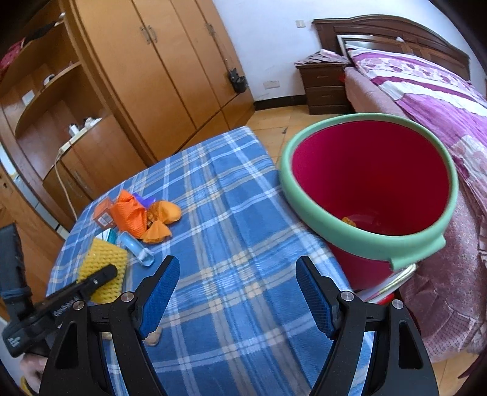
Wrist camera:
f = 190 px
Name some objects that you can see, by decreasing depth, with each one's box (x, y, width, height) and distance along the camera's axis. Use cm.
1. wooden nightstand: [296, 62, 56, 53], 128.6 cm
2. orange cardboard box: [93, 197, 23, 33], 29.1 cm
3. purple plastic bag: [132, 193, 24, 16], 28.9 cm
4. orange cloth: [141, 201, 41, 42], 25.0 cm
5. orange cloth: [110, 190, 37, 49], 23.4 cm

